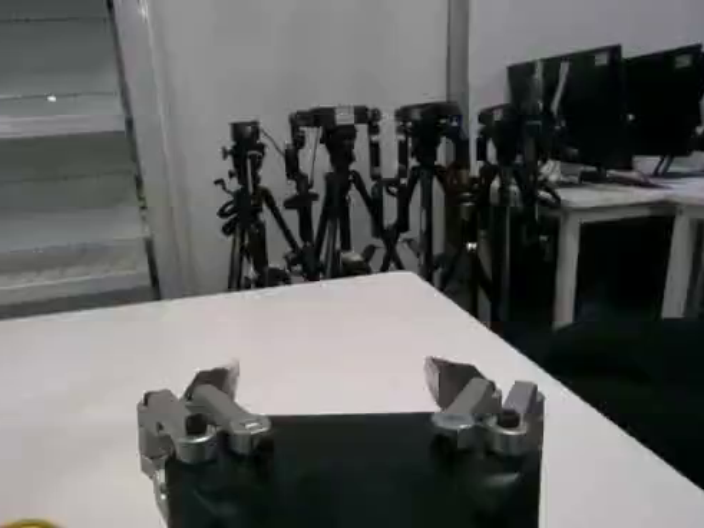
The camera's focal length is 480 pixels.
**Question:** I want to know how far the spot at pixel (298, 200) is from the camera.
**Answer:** About 129.8 centimeters

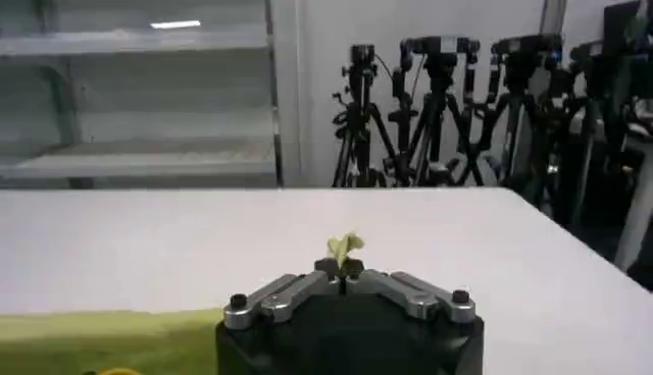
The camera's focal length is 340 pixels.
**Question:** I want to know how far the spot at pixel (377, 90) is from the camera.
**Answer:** About 151.2 centimeters

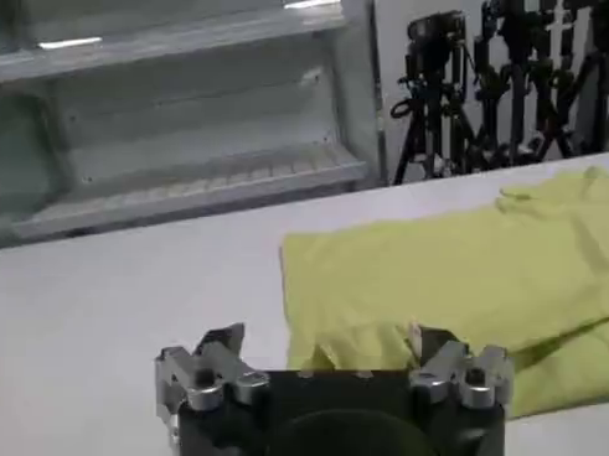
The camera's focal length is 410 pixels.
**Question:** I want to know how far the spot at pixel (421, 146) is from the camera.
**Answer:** About 130.2 centimeters

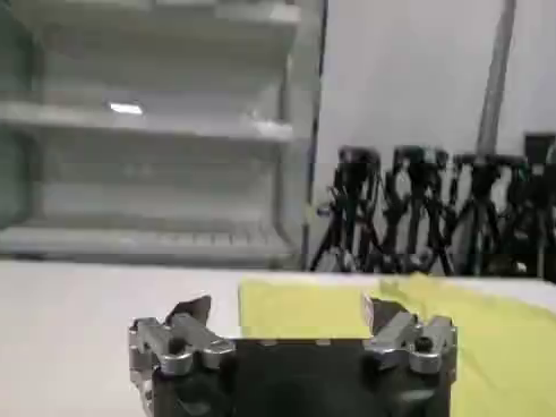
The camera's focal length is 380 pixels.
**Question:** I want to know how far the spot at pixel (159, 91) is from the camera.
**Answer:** About 109.0 centimeters

